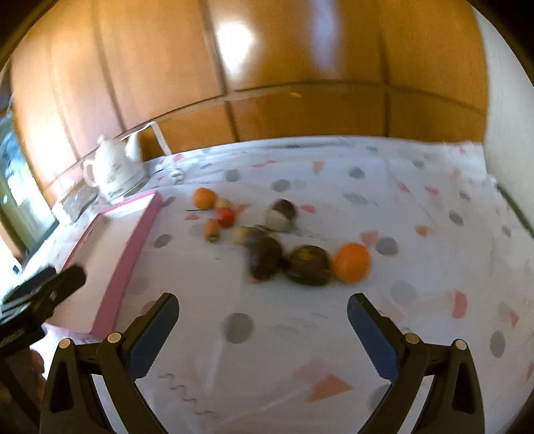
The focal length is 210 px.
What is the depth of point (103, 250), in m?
0.302
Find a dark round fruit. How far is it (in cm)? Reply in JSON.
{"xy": [309, 265], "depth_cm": 18.9}
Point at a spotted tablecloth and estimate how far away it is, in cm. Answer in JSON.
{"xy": [417, 300], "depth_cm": 15.1}
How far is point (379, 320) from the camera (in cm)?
7.2
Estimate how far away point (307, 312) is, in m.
0.174
